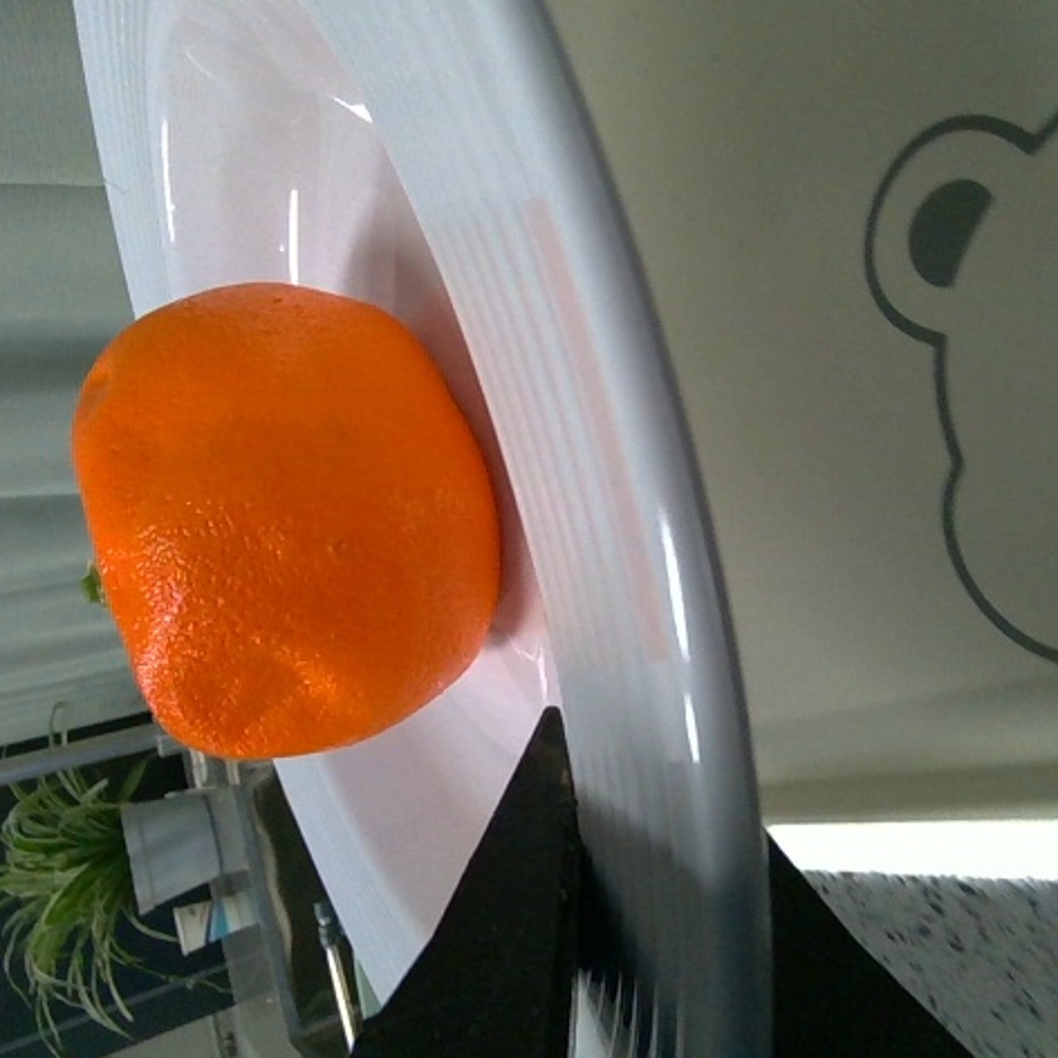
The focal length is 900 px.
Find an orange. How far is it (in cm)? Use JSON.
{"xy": [294, 536], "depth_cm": 11.6}
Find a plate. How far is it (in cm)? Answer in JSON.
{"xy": [350, 184], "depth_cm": 14.6}
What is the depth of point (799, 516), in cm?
18.0
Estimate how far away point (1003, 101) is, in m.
0.128
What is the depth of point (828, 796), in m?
0.188
